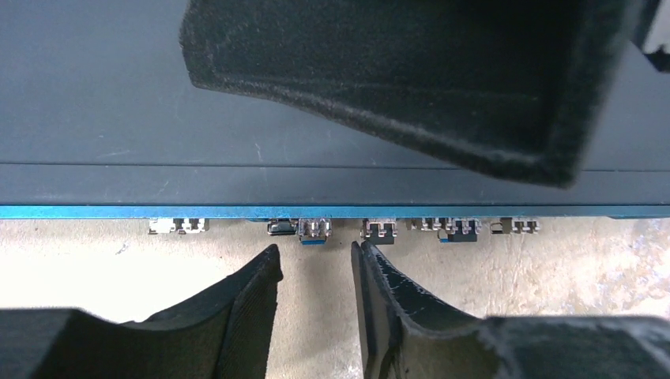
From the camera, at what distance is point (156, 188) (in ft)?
0.437

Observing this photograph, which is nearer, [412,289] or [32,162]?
[412,289]

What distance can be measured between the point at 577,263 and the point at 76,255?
0.878ft

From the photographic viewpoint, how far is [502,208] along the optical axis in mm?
147

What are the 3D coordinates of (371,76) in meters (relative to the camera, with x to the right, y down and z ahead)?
(0.005, -0.017, 0.051)

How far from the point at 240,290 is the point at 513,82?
0.271 feet

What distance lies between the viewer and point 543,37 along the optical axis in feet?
0.103

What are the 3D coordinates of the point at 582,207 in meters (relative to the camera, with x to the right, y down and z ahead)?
(0.110, 0.007, 0.152)

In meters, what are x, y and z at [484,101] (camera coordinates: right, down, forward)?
(0.016, -0.010, 0.039)

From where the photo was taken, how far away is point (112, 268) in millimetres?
164

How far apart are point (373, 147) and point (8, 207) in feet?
0.464

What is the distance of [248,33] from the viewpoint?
0.061 metres

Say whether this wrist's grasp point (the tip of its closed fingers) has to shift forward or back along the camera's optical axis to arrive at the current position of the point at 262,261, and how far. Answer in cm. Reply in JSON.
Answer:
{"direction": "back", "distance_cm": 2.9}

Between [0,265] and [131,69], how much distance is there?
11.4 centimetres

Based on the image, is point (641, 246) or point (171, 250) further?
point (641, 246)

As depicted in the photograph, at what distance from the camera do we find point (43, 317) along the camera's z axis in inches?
1.32

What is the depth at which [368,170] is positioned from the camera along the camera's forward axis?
14.4 cm

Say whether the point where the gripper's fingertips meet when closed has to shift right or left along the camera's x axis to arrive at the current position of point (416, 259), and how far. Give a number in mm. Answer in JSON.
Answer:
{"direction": "right", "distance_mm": 49}

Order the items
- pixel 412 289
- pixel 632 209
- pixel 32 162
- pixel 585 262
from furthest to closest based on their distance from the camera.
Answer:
1. pixel 585 262
2. pixel 632 209
3. pixel 32 162
4. pixel 412 289

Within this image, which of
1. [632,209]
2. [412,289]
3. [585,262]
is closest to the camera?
[412,289]

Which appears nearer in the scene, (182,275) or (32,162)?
(32,162)

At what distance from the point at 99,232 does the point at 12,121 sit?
6.0 cm

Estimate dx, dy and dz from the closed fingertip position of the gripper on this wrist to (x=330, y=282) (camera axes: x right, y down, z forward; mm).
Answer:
(3, 22, 28)

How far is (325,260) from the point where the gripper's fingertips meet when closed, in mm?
31

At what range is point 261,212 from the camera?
137 millimetres

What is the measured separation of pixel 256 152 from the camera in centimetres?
14.0

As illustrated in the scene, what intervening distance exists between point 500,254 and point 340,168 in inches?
4.36
